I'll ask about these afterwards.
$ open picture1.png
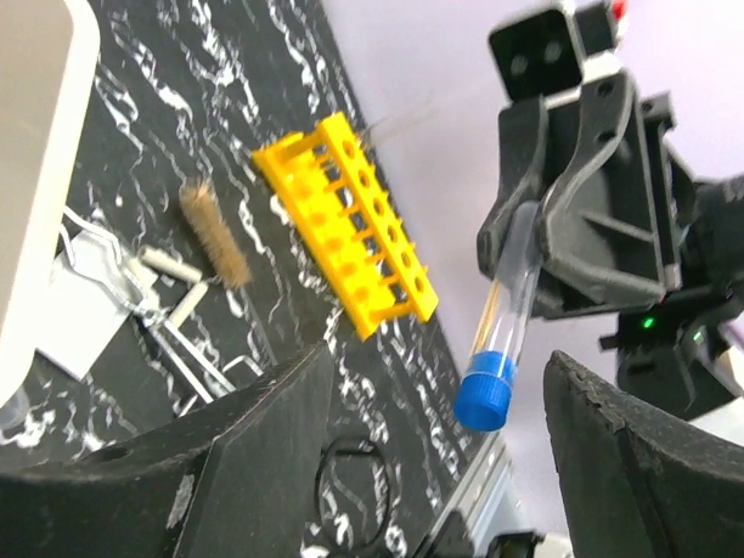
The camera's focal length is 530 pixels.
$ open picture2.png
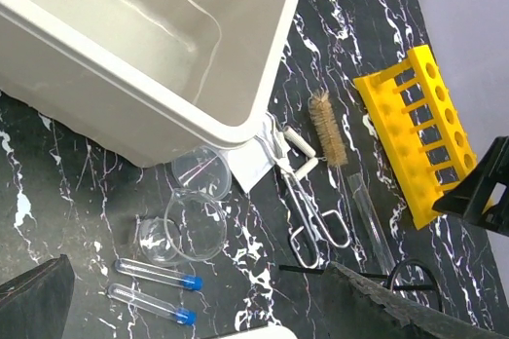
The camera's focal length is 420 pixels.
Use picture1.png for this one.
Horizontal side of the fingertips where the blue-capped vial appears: right
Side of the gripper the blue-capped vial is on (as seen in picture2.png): left
